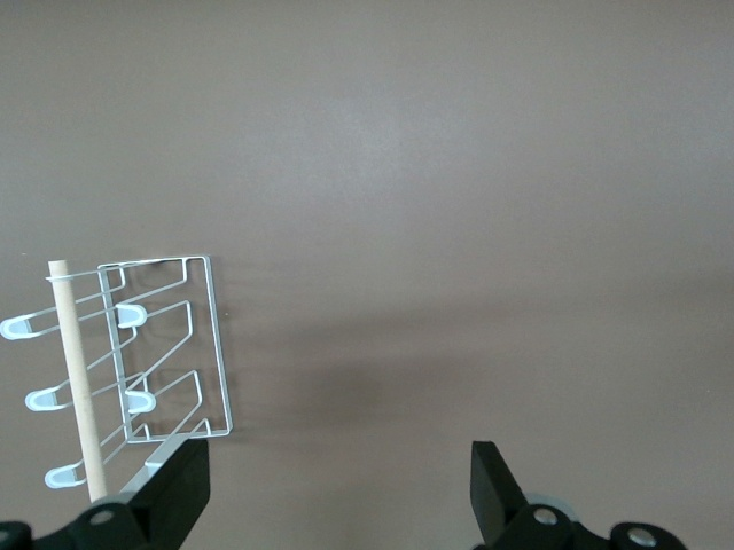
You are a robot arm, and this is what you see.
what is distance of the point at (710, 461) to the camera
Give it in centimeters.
56.5 centimeters
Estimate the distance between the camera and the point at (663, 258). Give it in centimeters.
53.1 centimeters
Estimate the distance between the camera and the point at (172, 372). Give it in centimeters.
55.4 centimeters
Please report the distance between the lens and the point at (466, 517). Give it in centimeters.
57.8 centimeters
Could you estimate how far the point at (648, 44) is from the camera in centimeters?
49.8 centimeters
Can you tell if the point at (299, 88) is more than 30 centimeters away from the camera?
yes
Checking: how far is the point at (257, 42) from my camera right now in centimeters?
50.1 centimeters
